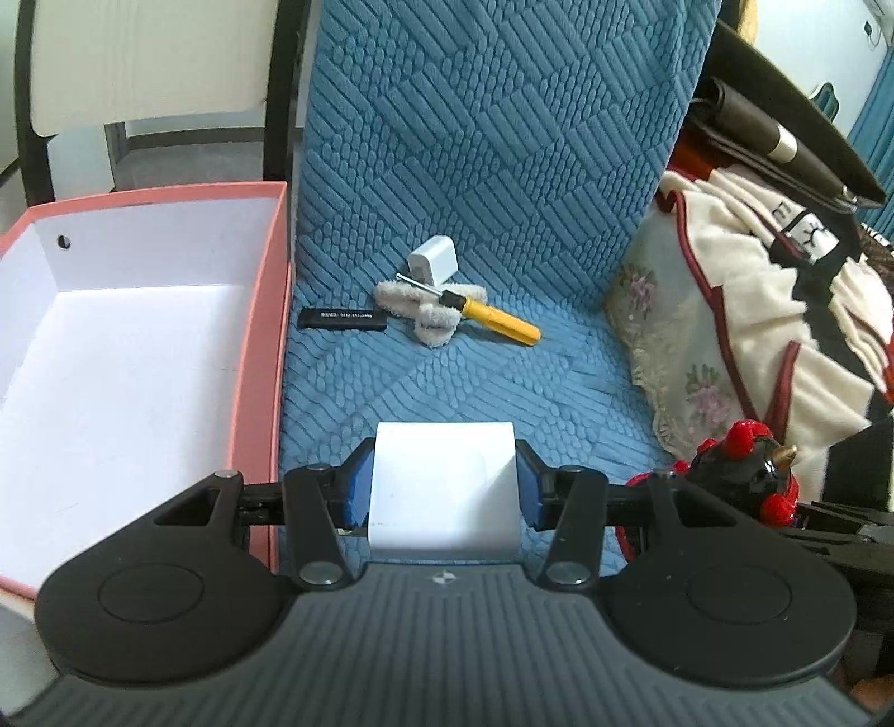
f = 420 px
Q1. Which object, the yellow-handled screwdriver or the blue textured seat cushion, has more distance to the camera? Reply in plain English.
A1. I'd go with the yellow-handled screwdriver.

Q2. Is the white charger near [433, 261]'s width bigger than 2 centimeters?
A2. yes

Q3. Work out how far the pink box is from the camera's viewpoint. Reply in plain English.
A3. Estimated at 35.2 centimeters.

